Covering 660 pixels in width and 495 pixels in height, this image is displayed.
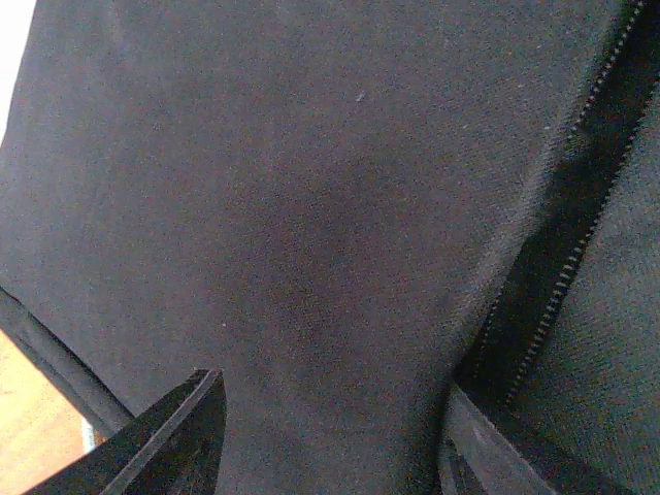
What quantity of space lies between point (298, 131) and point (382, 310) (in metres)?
0.07

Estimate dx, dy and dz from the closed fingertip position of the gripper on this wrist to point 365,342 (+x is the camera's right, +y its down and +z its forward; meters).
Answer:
(0.011, -0.008, 0.020)

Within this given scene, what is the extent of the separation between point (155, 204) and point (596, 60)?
169mm

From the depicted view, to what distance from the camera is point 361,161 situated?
12.4 centimetres

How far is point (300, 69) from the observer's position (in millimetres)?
143

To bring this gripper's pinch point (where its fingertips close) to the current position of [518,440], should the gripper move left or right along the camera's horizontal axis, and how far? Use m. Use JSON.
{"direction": "right", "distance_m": 0.030}

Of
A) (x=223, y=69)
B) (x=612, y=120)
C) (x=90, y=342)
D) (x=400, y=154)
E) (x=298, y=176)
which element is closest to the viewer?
(x=612, y=120)

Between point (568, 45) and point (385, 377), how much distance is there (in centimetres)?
9.3

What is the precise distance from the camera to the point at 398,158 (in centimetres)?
11.7

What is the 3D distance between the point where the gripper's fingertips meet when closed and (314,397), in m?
0.03

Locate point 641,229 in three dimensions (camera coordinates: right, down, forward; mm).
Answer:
(67, -4, 85)

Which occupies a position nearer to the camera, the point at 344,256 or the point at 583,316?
the point at 583,316

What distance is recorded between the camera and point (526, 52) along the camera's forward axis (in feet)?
0.32

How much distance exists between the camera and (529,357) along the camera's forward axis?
3.74 inches

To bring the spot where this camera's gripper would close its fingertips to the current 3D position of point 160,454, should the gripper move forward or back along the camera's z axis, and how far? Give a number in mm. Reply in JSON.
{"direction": "back", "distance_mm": 33}

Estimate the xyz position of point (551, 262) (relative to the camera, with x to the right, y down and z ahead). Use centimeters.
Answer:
(5.2, 0.3, 9.3)

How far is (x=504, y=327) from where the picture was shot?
9.7cm

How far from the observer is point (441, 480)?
80mm

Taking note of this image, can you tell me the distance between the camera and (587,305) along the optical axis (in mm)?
90

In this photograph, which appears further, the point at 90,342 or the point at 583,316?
the point at 90,342

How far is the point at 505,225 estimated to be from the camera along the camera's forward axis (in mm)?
94

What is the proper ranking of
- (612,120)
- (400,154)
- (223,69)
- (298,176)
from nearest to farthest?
(612,120) < (400,154) < (298,176) < (223,69)

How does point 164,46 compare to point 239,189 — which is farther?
point 164,46

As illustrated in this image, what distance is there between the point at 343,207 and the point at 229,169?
5.7 centimetres

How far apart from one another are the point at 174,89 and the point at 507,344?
172 millimetres

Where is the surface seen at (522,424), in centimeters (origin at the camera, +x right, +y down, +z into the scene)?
(3.5, 3.1, 7.1)

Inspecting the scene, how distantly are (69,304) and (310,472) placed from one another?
0.17 meters
